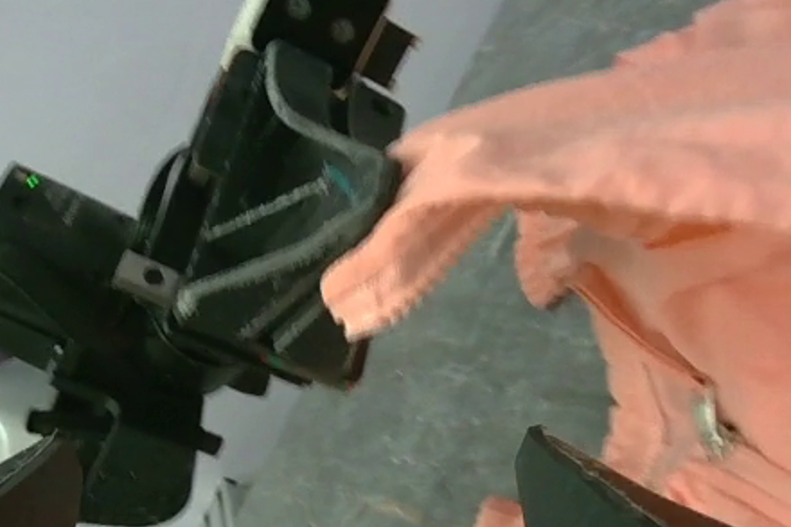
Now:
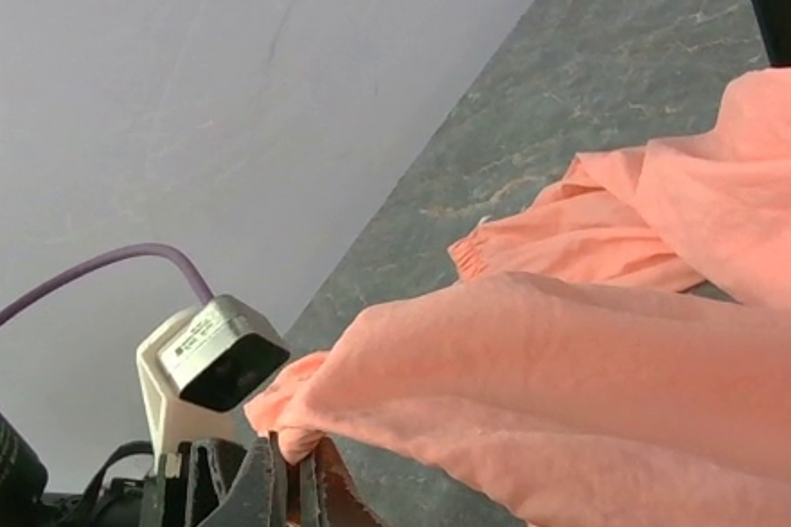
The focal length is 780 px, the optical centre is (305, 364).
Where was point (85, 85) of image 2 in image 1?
[103, 110]
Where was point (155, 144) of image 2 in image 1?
hidden
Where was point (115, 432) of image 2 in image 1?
hidden
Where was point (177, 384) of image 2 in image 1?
moved
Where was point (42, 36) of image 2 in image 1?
[55, 69]
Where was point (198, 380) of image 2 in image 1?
moved
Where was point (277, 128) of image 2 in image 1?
hidden
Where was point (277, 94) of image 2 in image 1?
hidden
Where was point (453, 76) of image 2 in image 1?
[461, 41]
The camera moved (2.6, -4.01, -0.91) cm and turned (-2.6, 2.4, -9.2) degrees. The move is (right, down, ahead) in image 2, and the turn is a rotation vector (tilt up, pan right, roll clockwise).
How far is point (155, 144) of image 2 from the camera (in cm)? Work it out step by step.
In image 1: hidden, so can't triangulate
Depth by eye ≈ 69.9 cm
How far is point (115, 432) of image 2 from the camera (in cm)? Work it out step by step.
In image 1: hidden, so can't triangulate
Depth by eye ≈ 79.8 cm
